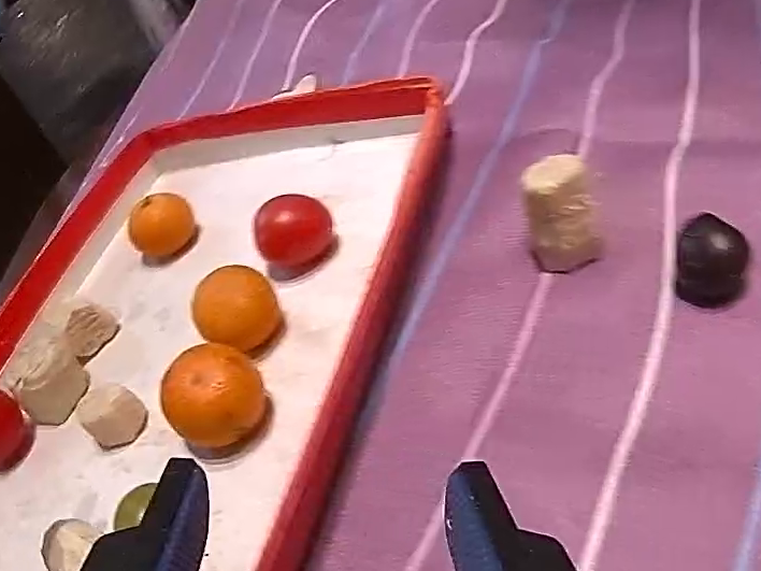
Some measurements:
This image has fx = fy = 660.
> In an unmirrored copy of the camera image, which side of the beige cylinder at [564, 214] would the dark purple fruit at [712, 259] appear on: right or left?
Right.
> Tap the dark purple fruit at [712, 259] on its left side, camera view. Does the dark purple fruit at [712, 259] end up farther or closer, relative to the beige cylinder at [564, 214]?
Farther.
